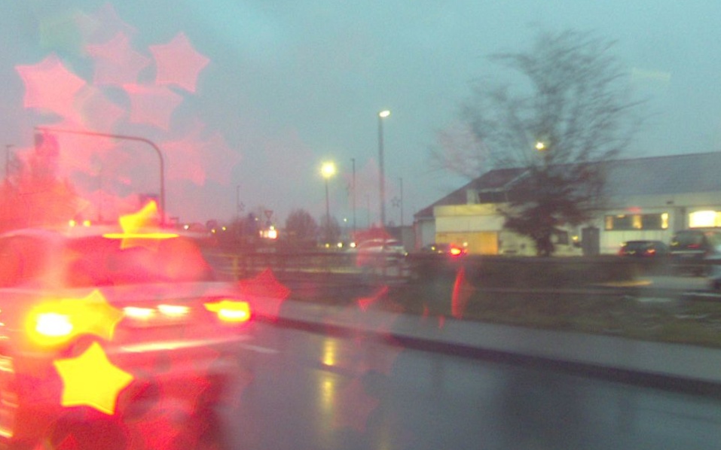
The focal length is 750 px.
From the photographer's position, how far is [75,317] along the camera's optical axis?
215 inches

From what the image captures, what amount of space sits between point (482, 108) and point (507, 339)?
11.4 m

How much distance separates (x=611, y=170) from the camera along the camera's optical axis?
2121 centimetres

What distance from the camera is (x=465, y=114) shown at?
21421 millimetres

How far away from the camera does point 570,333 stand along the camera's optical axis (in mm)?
11196

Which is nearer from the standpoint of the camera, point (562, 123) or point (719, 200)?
point (562, 123)

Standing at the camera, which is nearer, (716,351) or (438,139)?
(716,351)

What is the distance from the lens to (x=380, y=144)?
28.7 meters

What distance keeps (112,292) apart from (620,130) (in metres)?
16.1

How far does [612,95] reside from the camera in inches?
768

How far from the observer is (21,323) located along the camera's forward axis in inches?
220

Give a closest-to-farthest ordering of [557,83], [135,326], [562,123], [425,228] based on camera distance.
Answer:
[135,326] → [562,123] → [557,83] → [425,228]

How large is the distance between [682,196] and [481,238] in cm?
1434

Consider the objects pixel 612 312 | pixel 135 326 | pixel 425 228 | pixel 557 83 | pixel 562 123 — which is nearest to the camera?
pixel 135 326

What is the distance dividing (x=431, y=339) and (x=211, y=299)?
5883mm

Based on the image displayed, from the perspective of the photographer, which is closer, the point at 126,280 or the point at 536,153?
the point at 126,280

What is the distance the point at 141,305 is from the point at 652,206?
45001 millimetres

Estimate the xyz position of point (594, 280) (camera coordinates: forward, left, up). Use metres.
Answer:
(19.63, -6.23, -1.42)

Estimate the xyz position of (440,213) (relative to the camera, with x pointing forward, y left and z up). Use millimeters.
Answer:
(56705, -6156, 844)

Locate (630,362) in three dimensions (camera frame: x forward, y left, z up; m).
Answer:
(8.71, -3.22, -1.58)

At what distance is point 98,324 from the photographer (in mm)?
5485

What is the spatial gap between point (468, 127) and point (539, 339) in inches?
434

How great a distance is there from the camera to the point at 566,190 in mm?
20623
